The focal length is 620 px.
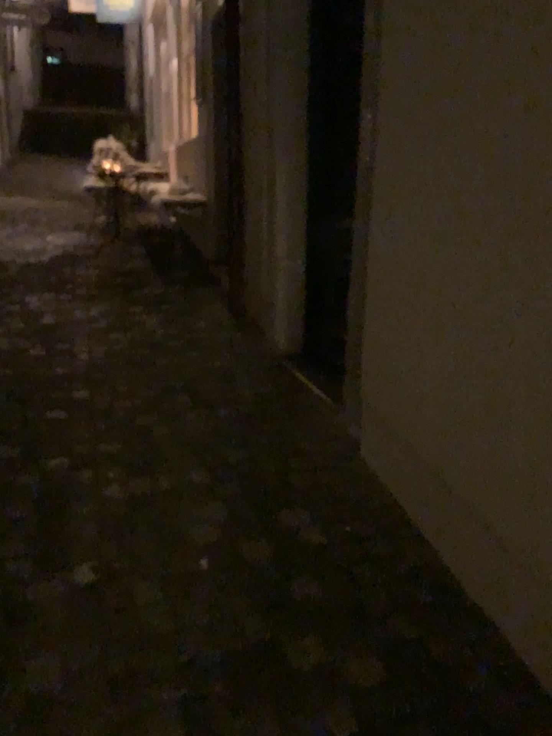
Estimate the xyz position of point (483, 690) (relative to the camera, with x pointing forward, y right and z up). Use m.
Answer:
(1.50, 0.50, -0.80)

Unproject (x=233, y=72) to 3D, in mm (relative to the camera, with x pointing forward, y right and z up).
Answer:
(4145, -280, 1921)

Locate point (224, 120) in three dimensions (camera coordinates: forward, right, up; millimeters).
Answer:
(4305, -350, 1656)

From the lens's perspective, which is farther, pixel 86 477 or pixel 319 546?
pixel 86 477

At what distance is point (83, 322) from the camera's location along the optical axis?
4059 millimetres

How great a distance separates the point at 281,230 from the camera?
3.46 meters

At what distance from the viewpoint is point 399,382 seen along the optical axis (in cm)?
214

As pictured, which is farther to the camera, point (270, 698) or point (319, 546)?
point (319, 546)

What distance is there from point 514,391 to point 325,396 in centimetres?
153

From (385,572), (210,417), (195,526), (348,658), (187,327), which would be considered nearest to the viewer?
(348,658)

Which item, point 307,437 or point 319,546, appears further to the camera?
point 307,437

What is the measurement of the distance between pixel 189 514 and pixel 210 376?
4.05ft

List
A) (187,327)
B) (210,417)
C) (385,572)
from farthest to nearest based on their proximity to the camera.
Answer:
(187,327), (210,417), (385,572)

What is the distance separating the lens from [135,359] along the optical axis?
3494 mm

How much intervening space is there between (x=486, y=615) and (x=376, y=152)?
154 centimetres

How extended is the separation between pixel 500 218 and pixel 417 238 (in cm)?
43

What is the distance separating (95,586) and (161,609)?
0.23 m

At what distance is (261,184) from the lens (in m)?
3.77

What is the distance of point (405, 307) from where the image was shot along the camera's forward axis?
2.07 metres

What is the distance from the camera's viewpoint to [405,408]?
2109 millimetres

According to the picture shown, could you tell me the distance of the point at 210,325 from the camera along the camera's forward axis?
410 centimetres

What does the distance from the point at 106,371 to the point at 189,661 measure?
6.60ft

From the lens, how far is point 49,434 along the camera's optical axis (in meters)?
2.64
